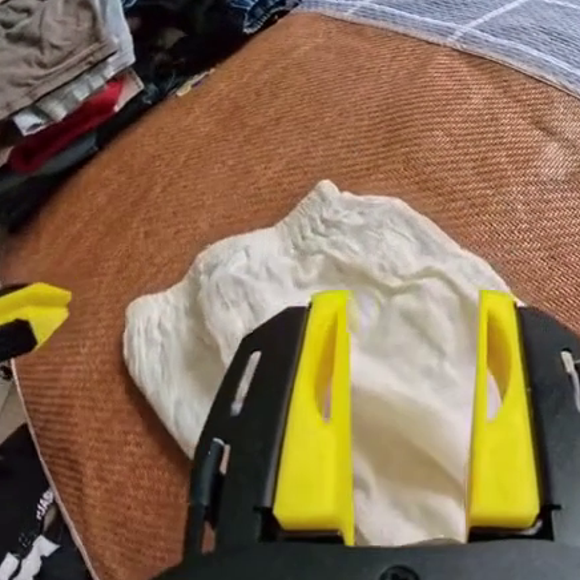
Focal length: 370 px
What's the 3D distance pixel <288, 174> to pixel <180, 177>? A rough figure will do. 160mm
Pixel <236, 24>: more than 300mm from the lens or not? yep
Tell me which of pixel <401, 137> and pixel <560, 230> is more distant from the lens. pixel <401, 137>
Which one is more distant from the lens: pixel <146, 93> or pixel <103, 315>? pixel <146, 93>
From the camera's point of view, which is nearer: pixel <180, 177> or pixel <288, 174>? pixel <288, 174>
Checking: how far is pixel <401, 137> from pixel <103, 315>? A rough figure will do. 376mm
